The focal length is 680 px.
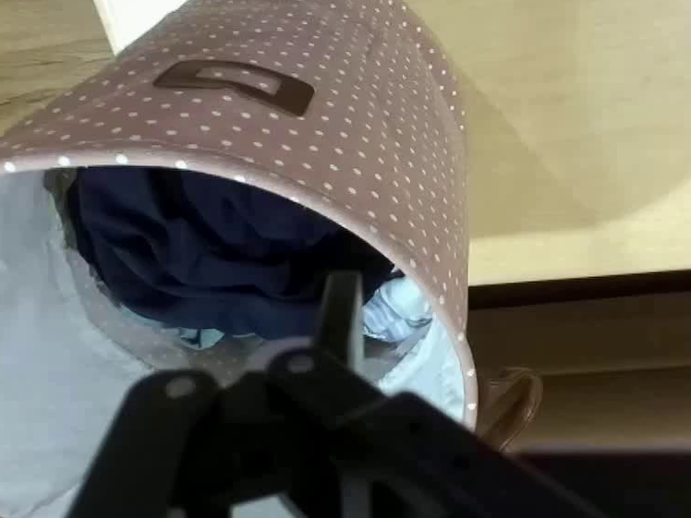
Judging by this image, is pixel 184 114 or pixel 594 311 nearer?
pixel 184 114

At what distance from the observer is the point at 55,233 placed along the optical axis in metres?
0.56

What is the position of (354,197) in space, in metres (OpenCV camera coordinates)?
(0.005, -0.031, 0.340)

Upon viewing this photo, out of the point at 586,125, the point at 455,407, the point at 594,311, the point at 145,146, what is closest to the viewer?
the point at 145,146

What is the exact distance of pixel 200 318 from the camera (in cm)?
50.4

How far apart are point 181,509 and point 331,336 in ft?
0.15

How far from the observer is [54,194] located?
0.55 metres

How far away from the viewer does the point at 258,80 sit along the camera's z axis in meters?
0.40

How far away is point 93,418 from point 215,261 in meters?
0.23

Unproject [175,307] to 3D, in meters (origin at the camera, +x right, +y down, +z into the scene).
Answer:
(-0.120, 0.034, 0.506)

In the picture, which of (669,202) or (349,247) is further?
(669,202)

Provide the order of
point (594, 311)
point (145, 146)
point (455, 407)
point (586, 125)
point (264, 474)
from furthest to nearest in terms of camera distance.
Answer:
point (594, 311), point (586, 125), point (455, 407), point (145, 146), point (264, 474)

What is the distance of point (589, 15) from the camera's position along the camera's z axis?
0.68 metres

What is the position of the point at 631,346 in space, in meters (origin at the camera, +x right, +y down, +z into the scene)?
(0.494, 0.153, 1.133)

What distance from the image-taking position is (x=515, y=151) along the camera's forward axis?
2.535 feet

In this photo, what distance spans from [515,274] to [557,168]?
0.16m

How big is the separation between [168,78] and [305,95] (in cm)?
7.6

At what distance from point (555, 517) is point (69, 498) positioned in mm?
544

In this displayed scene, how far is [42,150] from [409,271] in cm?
17.6

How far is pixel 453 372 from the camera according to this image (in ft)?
1.55

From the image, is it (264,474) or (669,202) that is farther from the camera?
(669,202)

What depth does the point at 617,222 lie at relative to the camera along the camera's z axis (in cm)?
79.9

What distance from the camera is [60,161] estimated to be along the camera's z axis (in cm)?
31.8
